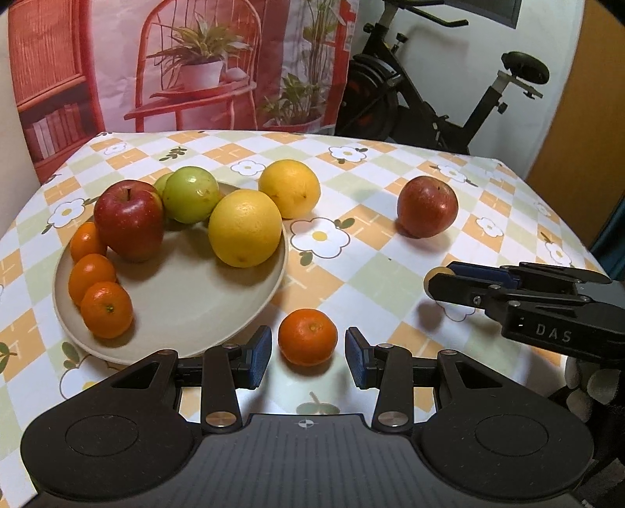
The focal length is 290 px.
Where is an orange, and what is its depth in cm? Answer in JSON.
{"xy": [307, 334], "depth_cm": 16.5}
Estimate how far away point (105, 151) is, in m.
0.37
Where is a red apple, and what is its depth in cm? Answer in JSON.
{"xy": [129, 210], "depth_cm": 18.2}
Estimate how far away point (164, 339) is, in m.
0.17
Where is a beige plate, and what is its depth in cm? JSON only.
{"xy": [191, 302], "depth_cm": 20.0}
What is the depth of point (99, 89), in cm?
47.9
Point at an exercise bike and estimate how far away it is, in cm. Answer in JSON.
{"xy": [370, 113], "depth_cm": 124.9}
